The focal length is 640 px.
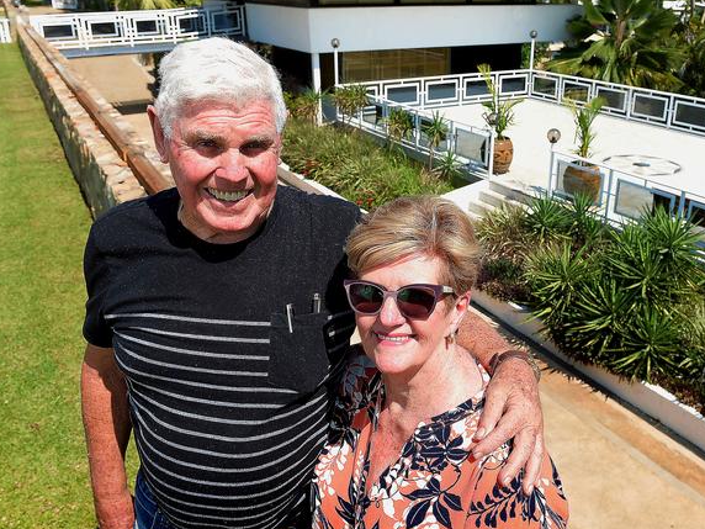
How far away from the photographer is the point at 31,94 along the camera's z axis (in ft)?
56.9

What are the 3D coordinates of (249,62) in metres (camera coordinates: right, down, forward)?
(-0.30, -0.59, 1.88)

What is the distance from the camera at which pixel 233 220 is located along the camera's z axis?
1.90 metres

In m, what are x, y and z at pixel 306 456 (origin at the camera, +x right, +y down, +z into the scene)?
(-0.15, 0.62, 2.09)

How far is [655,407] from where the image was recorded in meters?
6.17

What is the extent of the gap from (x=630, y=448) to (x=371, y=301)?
15.8ft

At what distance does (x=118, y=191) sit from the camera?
17.0 feet

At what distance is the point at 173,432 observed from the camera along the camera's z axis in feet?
6.70

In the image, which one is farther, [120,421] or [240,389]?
[120,421]

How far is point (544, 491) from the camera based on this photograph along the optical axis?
1.74 metres

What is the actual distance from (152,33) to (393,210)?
873 inches

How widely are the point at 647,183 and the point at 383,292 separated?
7811mm

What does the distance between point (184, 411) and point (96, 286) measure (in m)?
0.52

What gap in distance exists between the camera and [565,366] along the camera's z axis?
7.07 metres

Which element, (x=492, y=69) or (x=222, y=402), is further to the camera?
(x=492, y=69)

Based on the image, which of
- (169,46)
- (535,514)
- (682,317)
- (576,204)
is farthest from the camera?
(169,46)

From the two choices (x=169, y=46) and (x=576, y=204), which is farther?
(x=169, y=46)

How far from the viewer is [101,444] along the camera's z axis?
2.37m

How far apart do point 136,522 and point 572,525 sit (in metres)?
3.62

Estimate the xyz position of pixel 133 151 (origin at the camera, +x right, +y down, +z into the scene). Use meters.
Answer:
(-2.09, -1.08, 6.16)

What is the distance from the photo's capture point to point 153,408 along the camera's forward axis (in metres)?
2.08

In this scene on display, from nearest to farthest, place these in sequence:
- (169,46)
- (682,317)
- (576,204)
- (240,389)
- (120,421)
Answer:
(240,389) < (120,421) < (682,317) < (576,204) < (169,46)

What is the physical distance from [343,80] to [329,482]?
65.4ft
